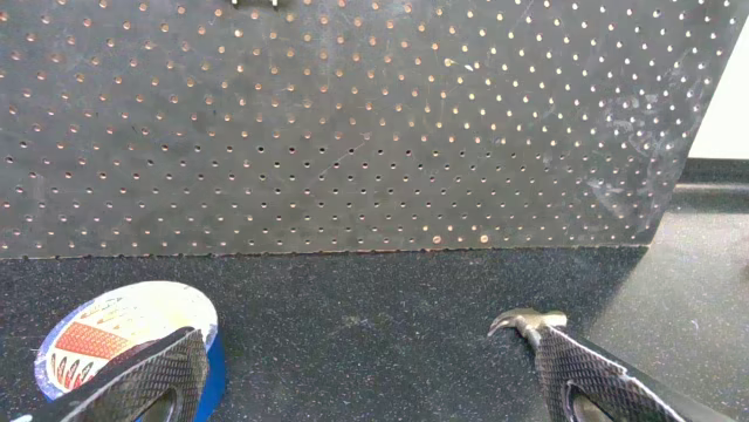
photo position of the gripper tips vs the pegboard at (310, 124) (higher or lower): lower
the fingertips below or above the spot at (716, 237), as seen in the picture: below
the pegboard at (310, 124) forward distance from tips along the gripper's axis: 24.2 centimetres
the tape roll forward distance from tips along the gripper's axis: 11.7 centimetres
